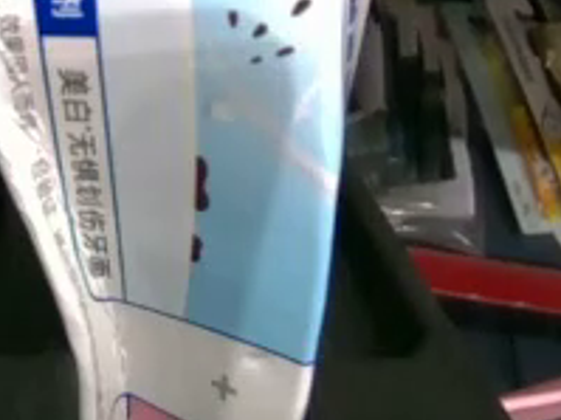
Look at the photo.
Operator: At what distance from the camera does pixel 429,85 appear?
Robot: 87.0 cm
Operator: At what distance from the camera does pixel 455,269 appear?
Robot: 85.7 cm
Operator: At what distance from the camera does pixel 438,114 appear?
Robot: 86.3 cm
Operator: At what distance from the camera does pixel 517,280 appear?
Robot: 88.1 cm
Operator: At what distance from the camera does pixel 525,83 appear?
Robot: 92.4 cm
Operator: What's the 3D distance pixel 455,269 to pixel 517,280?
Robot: 6.0 cm
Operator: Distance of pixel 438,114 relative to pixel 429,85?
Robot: 2.7 cm
